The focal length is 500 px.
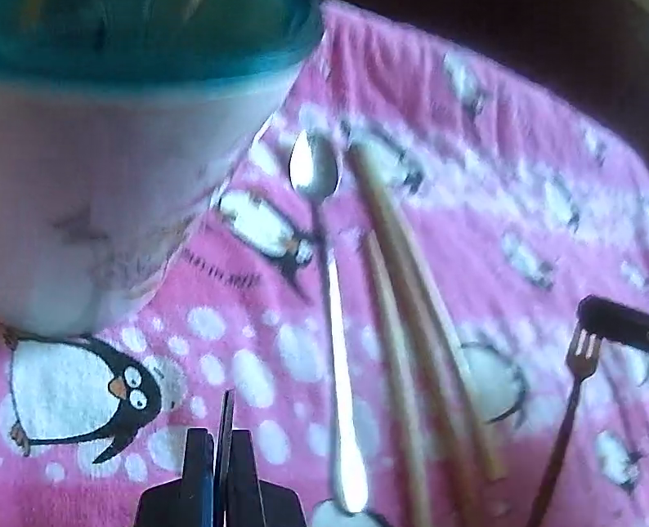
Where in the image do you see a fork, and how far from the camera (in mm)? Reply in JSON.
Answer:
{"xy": [561, 446], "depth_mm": 230}

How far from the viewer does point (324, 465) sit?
0.17 m

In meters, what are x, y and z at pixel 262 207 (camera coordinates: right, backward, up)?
(-0.028, -0.234, 0.026)

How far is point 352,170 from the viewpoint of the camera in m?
0.29

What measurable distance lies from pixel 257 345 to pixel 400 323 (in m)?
0.07

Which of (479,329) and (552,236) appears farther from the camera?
(552,236)

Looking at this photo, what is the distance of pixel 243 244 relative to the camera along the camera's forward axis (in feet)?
0.71

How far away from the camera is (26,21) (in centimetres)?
12.2

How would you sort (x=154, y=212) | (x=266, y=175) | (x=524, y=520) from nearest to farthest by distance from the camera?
(x=154, y=212)
(x=524, y=520)
(x=266, y=175)

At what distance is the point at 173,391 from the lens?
16.2 centimetres

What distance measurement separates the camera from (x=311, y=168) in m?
0.27

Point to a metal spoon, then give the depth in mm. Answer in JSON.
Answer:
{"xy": [332, 315], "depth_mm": 215}

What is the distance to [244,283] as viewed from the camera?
0.20 meters

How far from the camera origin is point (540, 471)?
0.22m

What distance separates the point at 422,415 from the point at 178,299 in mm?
112

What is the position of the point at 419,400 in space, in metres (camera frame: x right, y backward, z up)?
(0.043, -0.211, -0.058)

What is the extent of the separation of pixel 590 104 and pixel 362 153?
3.042 feet

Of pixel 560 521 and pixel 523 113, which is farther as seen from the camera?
pixel 523 113

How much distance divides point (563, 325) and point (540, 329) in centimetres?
3.0
